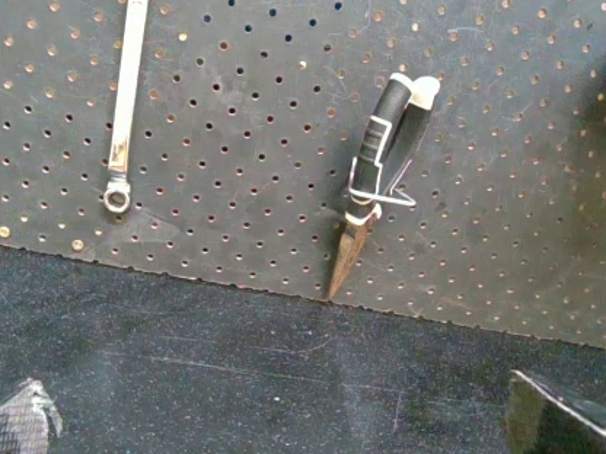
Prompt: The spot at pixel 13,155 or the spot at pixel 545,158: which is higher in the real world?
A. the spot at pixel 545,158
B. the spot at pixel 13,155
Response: A

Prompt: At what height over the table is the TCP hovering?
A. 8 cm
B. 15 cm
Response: B

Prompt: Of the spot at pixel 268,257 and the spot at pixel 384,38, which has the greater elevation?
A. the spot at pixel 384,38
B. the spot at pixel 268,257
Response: A

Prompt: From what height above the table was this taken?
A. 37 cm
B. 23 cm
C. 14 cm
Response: B

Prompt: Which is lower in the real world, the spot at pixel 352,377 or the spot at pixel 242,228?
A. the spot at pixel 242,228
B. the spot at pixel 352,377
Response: B

